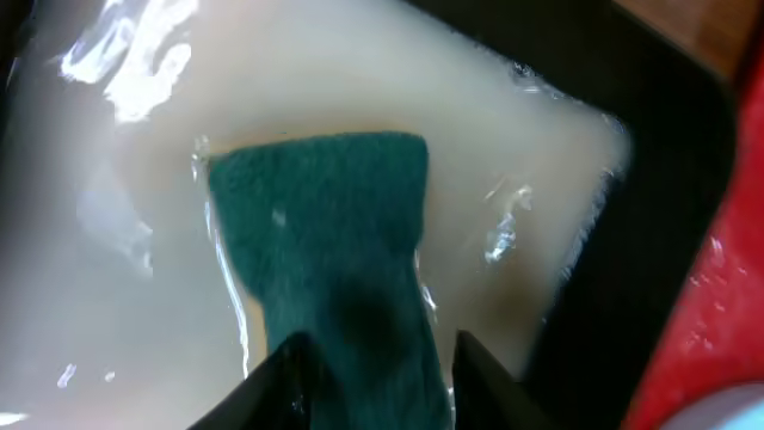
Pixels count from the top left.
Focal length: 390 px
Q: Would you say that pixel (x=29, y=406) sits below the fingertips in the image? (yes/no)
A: Yes
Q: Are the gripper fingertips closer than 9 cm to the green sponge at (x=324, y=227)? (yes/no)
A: Yes
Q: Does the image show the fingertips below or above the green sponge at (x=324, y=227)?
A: Below
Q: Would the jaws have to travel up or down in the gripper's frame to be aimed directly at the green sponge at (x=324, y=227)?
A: Up
